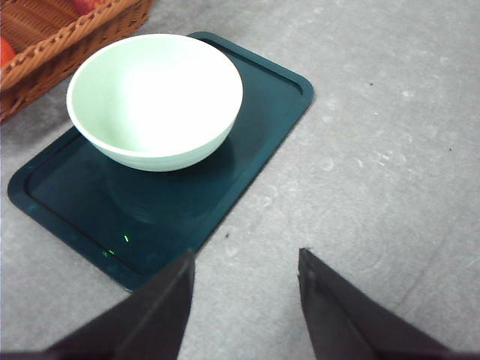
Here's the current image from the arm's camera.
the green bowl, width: 5.1 inches
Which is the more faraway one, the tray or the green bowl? The green bowl
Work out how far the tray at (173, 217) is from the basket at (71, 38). 7.1 inches
